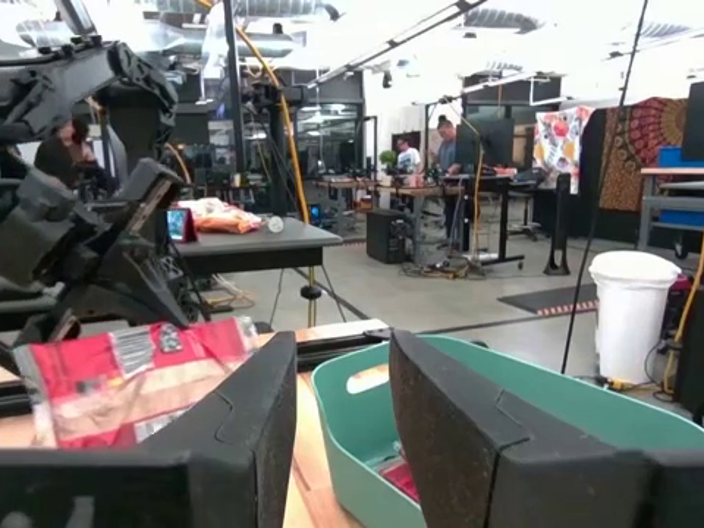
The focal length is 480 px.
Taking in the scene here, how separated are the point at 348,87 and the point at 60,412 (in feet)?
17.857

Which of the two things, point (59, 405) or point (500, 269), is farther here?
point (500, 269)

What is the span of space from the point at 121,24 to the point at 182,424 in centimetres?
487.6

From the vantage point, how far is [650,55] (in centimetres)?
482.7

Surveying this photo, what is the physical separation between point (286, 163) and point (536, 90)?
473.3 cm

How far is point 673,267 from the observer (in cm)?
234.8

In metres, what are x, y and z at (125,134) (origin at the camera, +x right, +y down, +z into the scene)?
(-0.286, -0.164, 0.573)

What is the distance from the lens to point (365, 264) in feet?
15.778

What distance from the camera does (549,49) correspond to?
5147mm

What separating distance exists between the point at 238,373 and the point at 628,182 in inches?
195.50

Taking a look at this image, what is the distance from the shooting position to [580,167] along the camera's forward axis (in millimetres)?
4419

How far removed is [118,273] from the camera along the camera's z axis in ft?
1.109

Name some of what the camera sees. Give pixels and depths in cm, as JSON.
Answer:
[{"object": "basket", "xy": [556, 393], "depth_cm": 42.4}, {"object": "held bag", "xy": [131, 373], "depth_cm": 30.4}]

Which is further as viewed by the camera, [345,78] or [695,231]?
[345,78]

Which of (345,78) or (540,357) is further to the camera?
(345,78)

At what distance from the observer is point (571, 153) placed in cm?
431.0

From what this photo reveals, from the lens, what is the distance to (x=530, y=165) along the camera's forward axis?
454.7 cm

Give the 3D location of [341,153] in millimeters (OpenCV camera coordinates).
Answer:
(-137, -1251, 5397)
